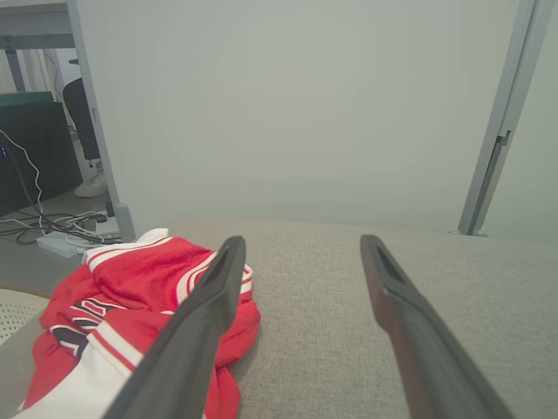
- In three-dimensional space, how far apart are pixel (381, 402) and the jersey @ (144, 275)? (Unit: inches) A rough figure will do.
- 9 in
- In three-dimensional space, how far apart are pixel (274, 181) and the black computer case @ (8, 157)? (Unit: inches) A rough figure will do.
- 42 in
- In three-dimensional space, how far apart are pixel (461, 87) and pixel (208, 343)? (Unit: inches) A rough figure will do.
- 29 in
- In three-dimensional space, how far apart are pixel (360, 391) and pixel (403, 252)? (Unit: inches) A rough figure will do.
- 9 in
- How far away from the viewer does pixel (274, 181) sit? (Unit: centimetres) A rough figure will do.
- 76 cm
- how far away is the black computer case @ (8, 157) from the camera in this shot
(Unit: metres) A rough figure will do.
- 1.14 m
